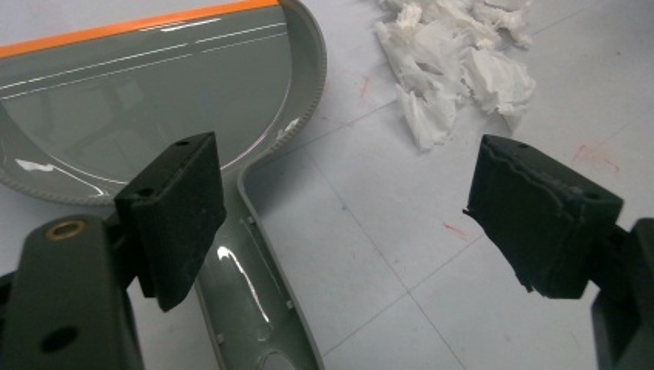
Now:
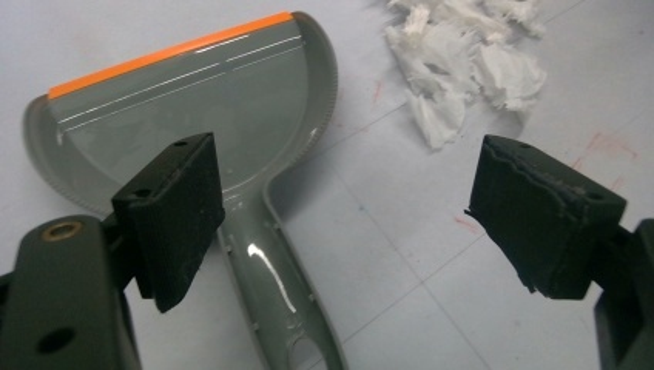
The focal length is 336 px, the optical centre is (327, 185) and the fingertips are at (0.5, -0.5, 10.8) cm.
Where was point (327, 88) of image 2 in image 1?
[313, 78]
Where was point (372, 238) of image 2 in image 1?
[355, 241]
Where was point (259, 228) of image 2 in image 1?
[232, 224]
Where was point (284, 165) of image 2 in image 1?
[260, 155]
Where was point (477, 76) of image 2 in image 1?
[467, 79]
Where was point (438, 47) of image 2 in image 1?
[431, 45]
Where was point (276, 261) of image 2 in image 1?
[249, 262]
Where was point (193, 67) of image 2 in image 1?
[159, 45]
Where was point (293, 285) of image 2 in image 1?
[268, 291]
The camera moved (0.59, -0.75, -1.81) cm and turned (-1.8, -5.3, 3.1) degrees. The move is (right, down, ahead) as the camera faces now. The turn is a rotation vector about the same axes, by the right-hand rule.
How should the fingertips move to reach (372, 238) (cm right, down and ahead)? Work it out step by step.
Same point in image 1: (355, 241)
Lens distortion: small
Without the rotation = (355, 241) rotated by (1.8, 5.3, -3.1) degrees = (389, 228)
Parallax in x = 389 - 372 = 17 px
Pixels from centre = 389 - 327 = 62 px
Depth = (focal length * move right - pixels from centre * move ahead) / parallax = (336 * 0.59 - 62 * (-1.81)) / 17 = (198.24 - (-112.22)) / 17 = 310.46 / 17 = 18.3 cm
Right of the camera = (x - centre x) * depth / focal length = (372 - 327) * 18.3 / 336 = 2.5 cm
Down from the camera = (y - centre y) * depth / focal length = (238 - 185) * 18.3 / 336 = 2.9 cm
From the fingertips = (right, down, depth) - fingertips = (2.5, 2.9, 18.3) - (0.5, -0.5, 10.8) = (2.0, 3.4, 7.5) cm
Is that point where the fingertips would close? no
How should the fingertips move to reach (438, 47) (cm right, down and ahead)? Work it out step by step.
Same point in image 1: (431, 45)
Lens distortion: small
Without the rotation = (431, 45) rotated by (1.8, 5.3, -3.1) degrees = (459, 21)
Parallax in y = 21 - 47 = -26 px
Pixels from centre = 21 - 185 = -164 px
Depth = (focal length * move down - pixels from centre * move ahead) / parallax = (336 * (-0.75) - (-164) * (-1.81)) / (-26) = (-252 - 296.84) / (-26) = -548.84 / (-26) = 21.1 cm
Right of the camera: about 7.1 cm
Down from the camera: about -8.8 cm
From the fingertips = (right, down, depth) - fingertips = (7.1, -8.8, 21.1) - (0.5, -0.5, 10.8) = (6.6, -8.3, 10.3) cm
Is that point where the fingertips would close? no
